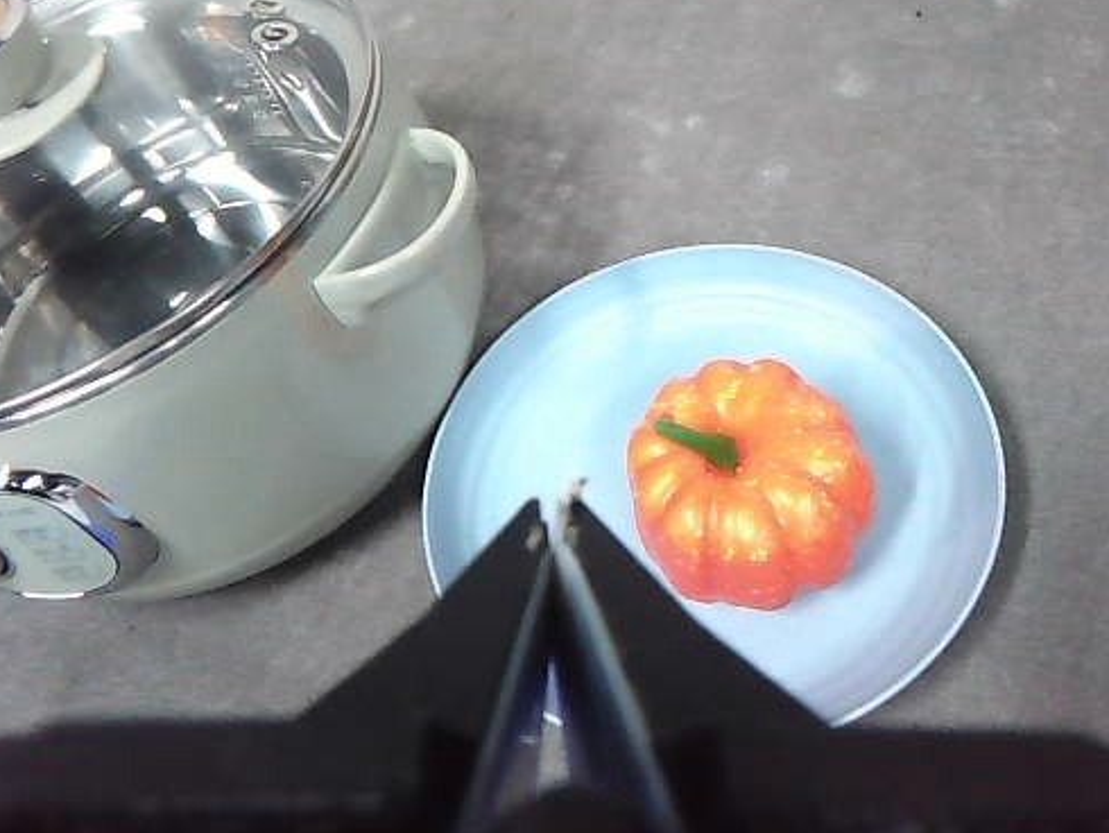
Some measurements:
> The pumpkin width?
approximately 7.4cm
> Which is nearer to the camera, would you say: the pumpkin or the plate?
the pumpkin
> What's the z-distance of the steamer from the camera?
approximately 32.2cm
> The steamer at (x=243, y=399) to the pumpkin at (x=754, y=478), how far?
approximately 16.1cm
